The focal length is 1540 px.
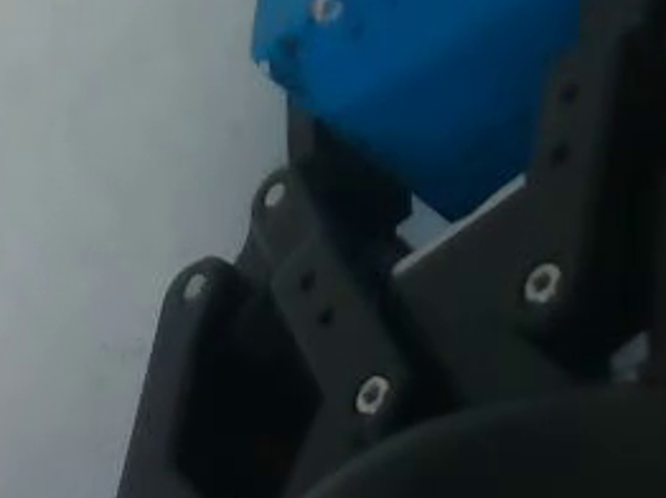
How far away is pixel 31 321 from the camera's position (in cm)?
33.9

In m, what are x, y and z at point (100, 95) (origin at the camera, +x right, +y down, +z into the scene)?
(-0.045, -0.030, 0.299)

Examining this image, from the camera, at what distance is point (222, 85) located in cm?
29.6

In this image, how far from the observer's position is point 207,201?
316 millimetres

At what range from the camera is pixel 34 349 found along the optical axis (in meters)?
0.344

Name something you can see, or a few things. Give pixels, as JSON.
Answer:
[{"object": "large blue block", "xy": [407, 8]}]

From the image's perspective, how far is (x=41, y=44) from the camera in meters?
0.291

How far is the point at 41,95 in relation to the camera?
0.981ft

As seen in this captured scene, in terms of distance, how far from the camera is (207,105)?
300mm

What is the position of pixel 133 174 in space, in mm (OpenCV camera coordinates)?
(-40, -15, 311)

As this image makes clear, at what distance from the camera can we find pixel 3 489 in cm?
37.5
